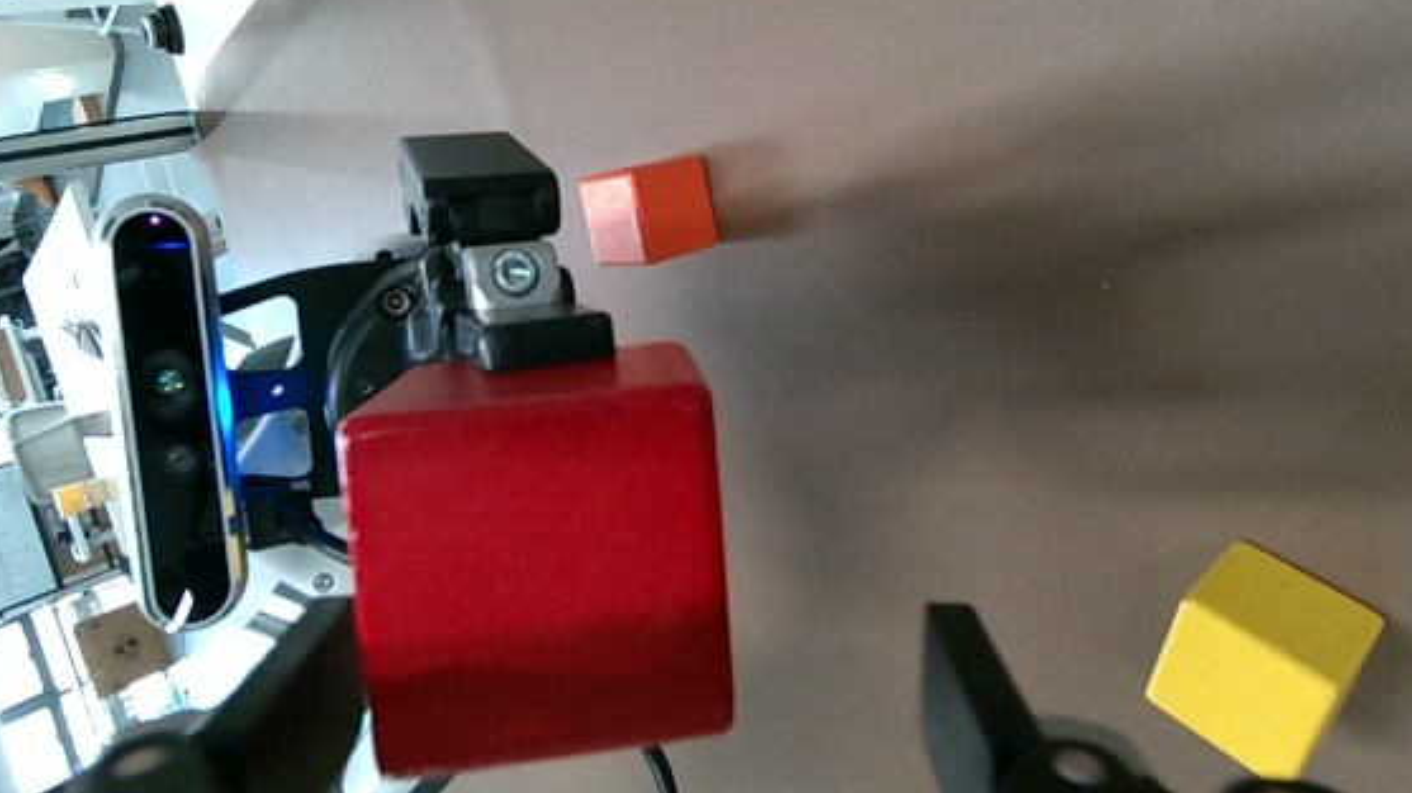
In the real world, how wide is the orange cube at x=647, y=209?
Answer:
My estimate is 0.068m.
Estimate depth: the orange cube at x=647, y=209.
Answer:
That's 0.500m.
Which of the yellow cube at x=1263, y=657 and the block at x=536, y=548 is the camera farther from?
Answer:
The more distant is the yellow cube.
